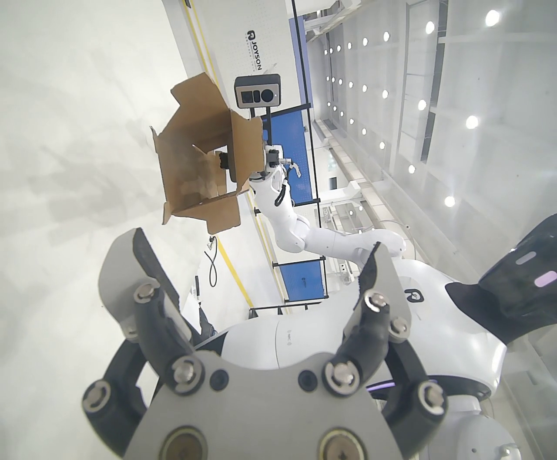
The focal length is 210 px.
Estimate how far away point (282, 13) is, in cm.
214.9
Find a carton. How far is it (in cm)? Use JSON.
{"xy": [196, 162], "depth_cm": 28.9}
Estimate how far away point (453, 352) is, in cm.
33.6
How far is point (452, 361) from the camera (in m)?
0.330
